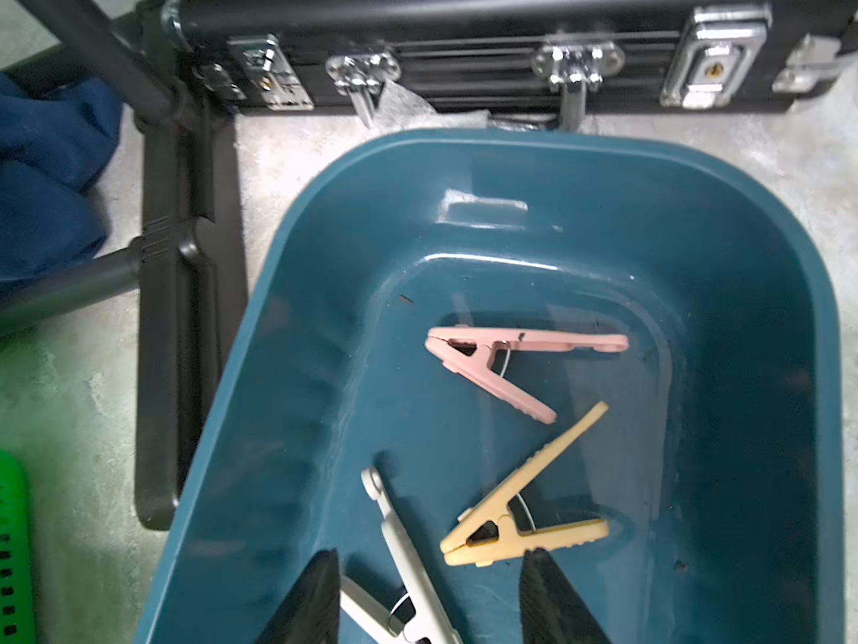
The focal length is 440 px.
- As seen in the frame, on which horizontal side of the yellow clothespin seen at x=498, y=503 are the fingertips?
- Left
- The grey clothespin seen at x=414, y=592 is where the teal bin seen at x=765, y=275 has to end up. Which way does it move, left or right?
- Left
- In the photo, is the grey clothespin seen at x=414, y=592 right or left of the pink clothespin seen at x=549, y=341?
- Left
